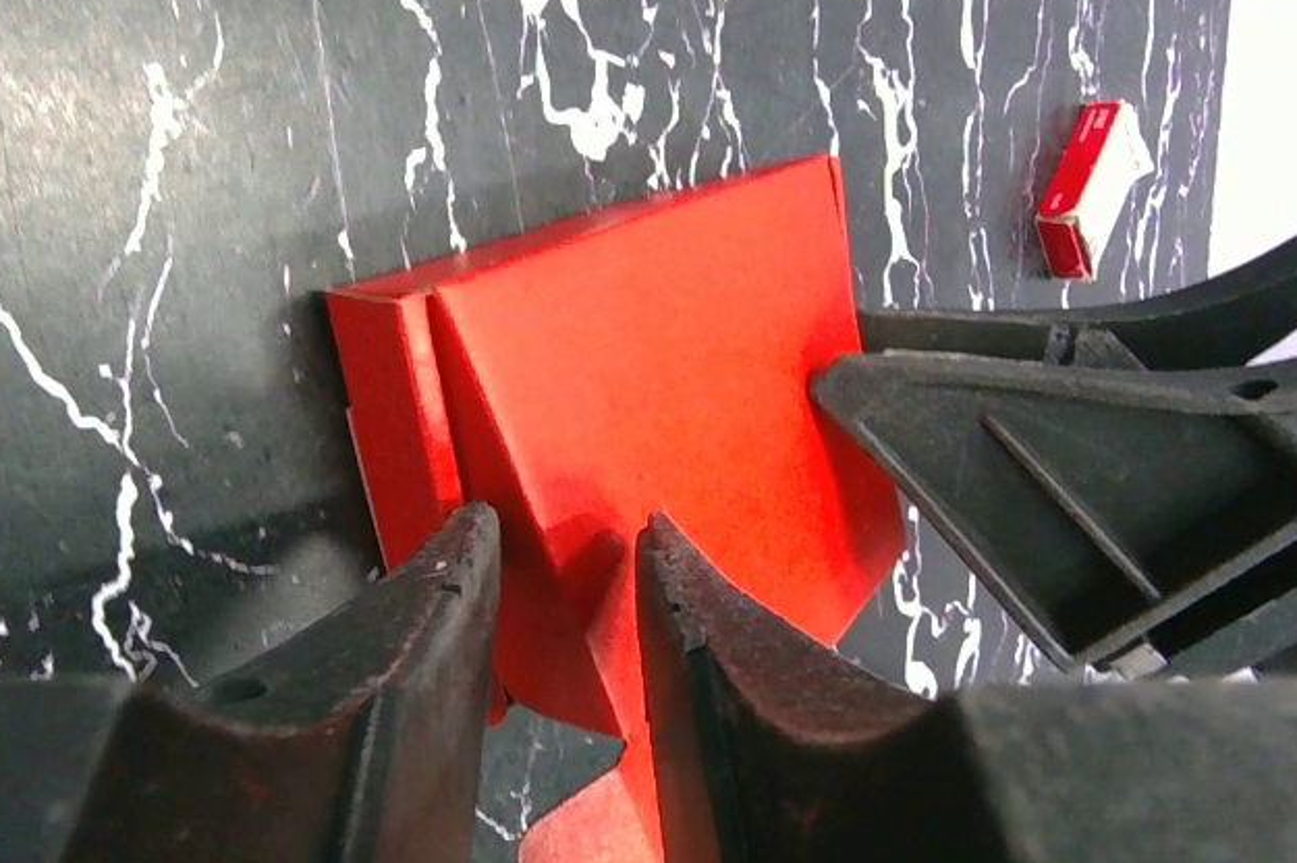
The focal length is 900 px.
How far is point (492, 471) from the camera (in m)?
0.144
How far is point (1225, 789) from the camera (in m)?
0.031
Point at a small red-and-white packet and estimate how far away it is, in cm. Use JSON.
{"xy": [1107, 160], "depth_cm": 36.6}
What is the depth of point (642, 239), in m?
0.165
